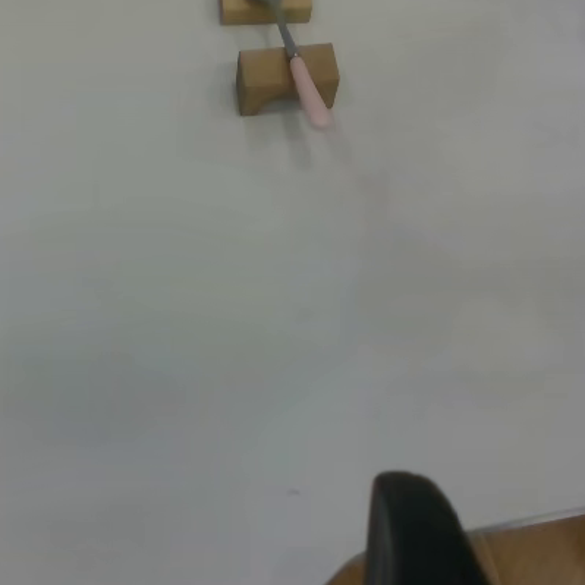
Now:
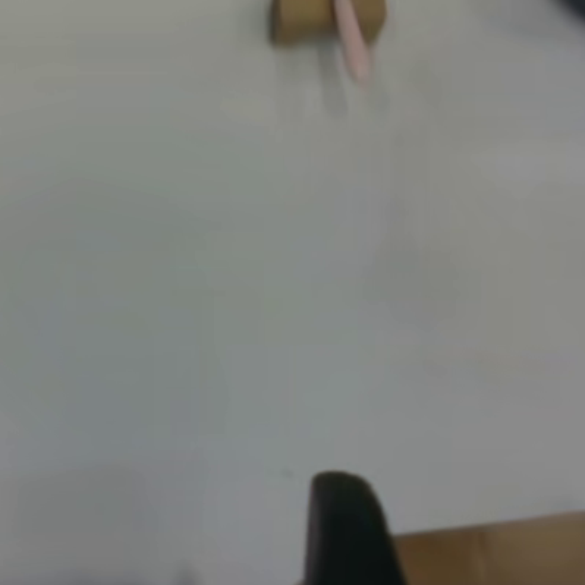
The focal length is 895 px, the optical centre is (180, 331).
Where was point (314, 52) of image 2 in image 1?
[279, 118]
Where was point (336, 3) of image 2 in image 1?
[292, 68]
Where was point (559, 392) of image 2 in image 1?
[549, 394]
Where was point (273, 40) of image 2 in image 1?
[239, 112]
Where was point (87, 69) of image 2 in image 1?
[74, 150]
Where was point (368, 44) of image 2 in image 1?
[327, 102]
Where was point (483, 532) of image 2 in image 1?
[494, 534]
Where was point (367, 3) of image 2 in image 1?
[320, 68]
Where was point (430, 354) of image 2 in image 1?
[419, 370]
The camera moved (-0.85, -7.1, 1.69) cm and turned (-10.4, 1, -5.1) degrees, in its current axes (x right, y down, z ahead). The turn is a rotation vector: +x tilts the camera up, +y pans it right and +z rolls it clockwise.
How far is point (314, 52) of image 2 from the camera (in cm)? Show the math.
In image 1: (279, 118)
Lens distortion: small
Without the rotation = (279, 118) rotated by (10.4, -1, 5.1) degrees = (296, -53)
Disparity in y = -53 − 52 = -105 px
Pixels from centre = -53 − 331 = -384 px
Depth = (focal length × move down − pixels from centre × move ahead) / disparity = (895 × (-7.1) − (-384) × 1.69) / (-105) = (-6354.5 − (-648.96)) / (-105) = -5705.54 / (-105) = 54.3 cm
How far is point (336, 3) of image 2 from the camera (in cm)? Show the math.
In image 1: (292, 68)
Lens distortion: small
Without the rotation = (292, 68) rotated by (10.4, -1, 5.1) degrees = (316, -108)
Disparity in y = -108 − 3 = -111 px
Pixels from centre = -108 − 331 = -439 px
Depth = (focal length × move down − pixels from centre × move ahead) / disparity = (895 × (-7.1) − (-439) × 1.69) / (-111) = (-6354.5 − (-741.91)) / (-111) = -5612.59 / (-111) = 50.6 cm
